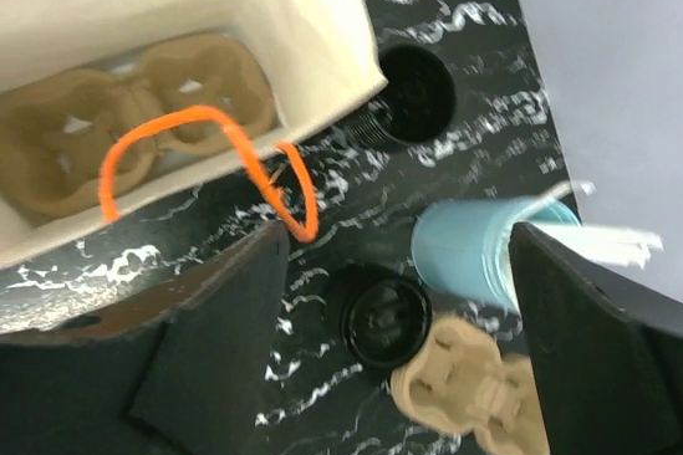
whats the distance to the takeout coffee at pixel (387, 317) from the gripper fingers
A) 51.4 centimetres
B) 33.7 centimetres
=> B) 33.7 centimetres
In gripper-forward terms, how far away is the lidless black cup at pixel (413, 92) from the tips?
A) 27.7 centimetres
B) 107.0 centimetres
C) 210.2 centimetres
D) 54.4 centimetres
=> A) 27.7 centimetres
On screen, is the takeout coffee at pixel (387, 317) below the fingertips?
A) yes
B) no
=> A) yes
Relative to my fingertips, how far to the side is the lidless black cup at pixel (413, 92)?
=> Right: 1.3 centimetres.
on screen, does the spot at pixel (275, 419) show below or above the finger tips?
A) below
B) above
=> A) below
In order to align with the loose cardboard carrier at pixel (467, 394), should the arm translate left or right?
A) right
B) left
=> A) right
